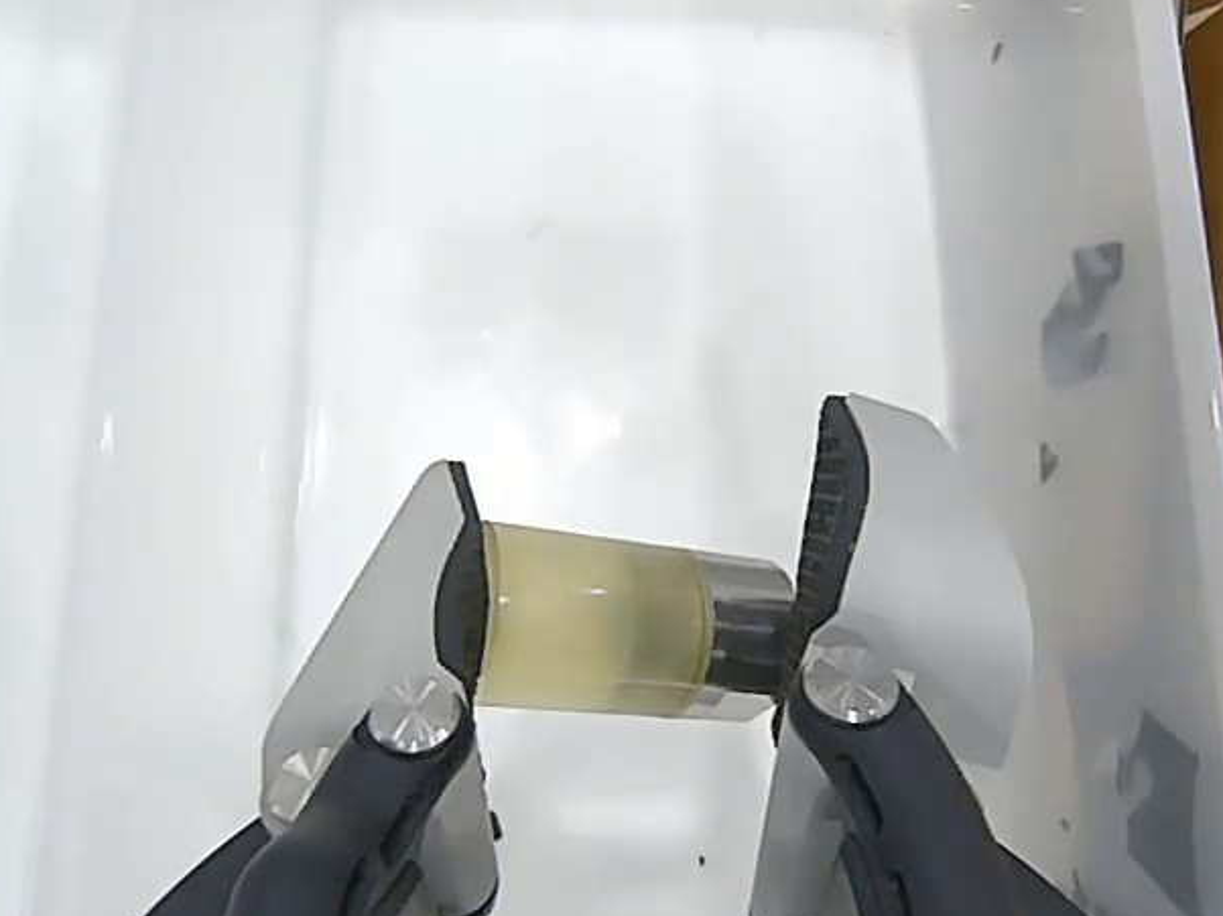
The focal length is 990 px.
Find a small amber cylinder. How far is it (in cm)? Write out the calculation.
Location: (586, 622)
Opposite edges: (629, 714), (639, 543)
Size in the image = sqrt((639 - 629)^2 + (714 - 543)^2) = 171 px
Physical size ≈ 2.2 cm
Distance from the camera = focal length * physical size / size in the image = 990 * 2.2 / 171 = 12.7 cm
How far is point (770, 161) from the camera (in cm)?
27.8
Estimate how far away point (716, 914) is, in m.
0.238
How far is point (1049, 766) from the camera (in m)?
0.217
